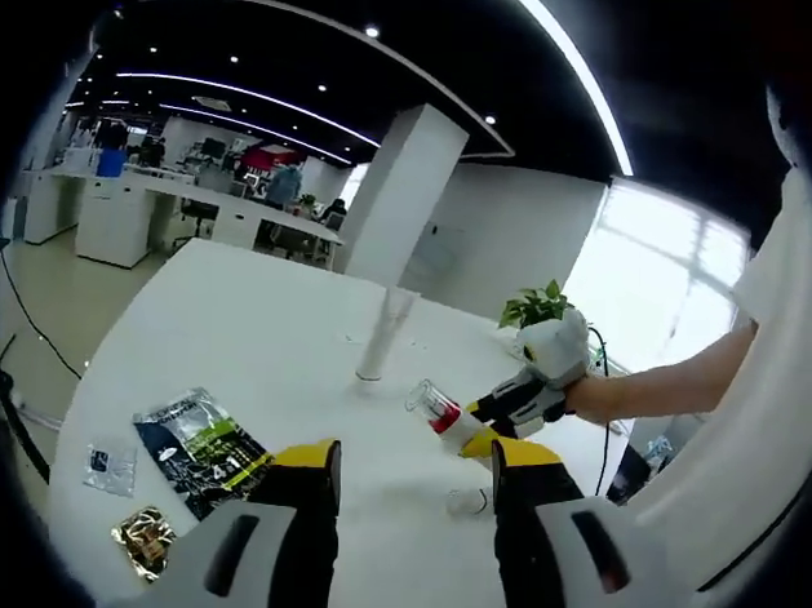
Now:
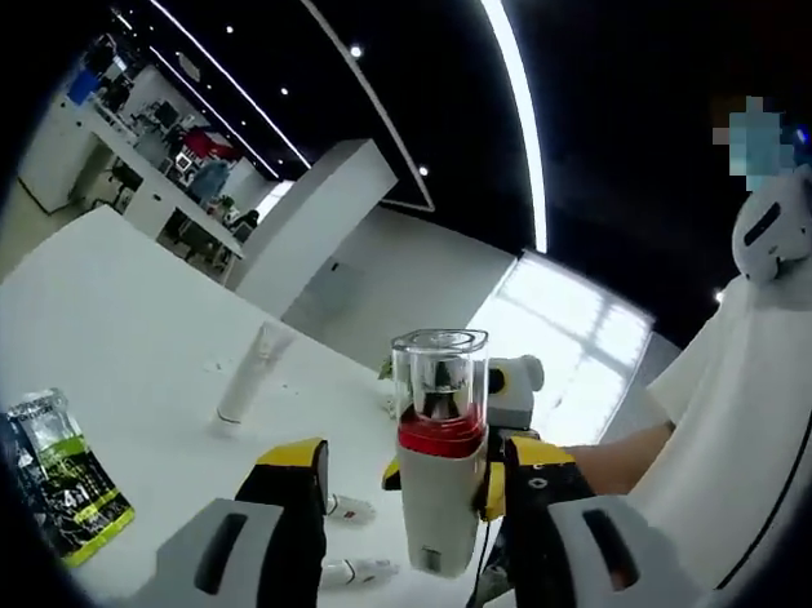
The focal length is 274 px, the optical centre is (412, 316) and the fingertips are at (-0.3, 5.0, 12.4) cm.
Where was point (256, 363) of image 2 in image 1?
[387, 323]
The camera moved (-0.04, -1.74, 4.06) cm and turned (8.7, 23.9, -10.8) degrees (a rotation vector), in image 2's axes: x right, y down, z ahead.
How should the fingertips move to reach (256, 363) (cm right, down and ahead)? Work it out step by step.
In image 1: (387, 323)
Lens distortion: too large to triangulate
Depth by eye: about 30.6 cm
Right of the camera: about -20.0 cm
Down from the camera: about 6.1 cm
Offset = (right, down, depth) - fingertips = (-20.0, 6.1, 30.6) - (-0.3, 5.0, 12.4) = (-19.7, 1.1, 18.2) cm
Between the fingers? no
